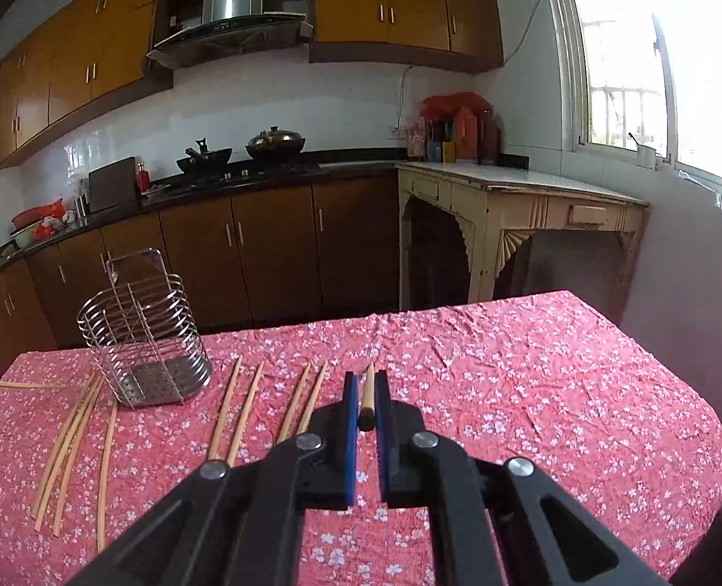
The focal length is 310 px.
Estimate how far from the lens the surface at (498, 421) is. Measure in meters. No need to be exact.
0.27 meters
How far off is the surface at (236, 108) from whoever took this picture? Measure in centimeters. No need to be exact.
151 centimeters
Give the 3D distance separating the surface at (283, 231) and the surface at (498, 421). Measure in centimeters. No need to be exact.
127 centimeters
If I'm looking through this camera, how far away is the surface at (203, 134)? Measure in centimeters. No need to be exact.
153 centimeters
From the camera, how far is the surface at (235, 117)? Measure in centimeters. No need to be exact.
154 centimeters
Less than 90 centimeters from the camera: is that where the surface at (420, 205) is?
no
